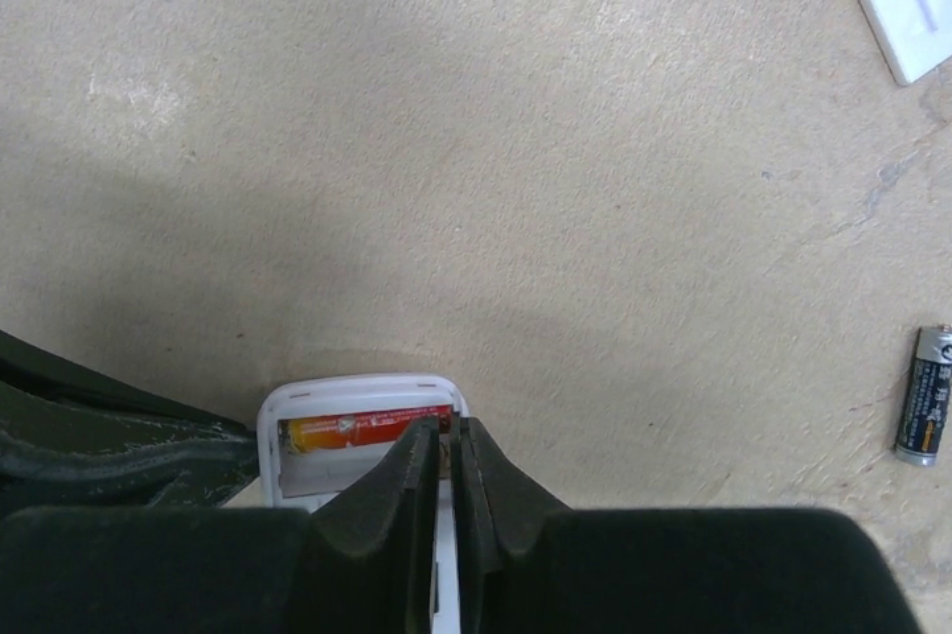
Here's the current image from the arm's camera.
If the reddish-orange battery at (x=341, y=429) is pushed straight away from the dark battery at (x=938, y=340), which way does the reddish-orange battery at (x=341, y=429) slide in the image, right or left?
(A) left
(B) right
Answer: (A)
Is it wrong to say the dark battery at (x=938, y=340) isn't to the right of the reddish-orange battery at (x=341, y=429)?
(A) yes
(B) no
Answer: (A)
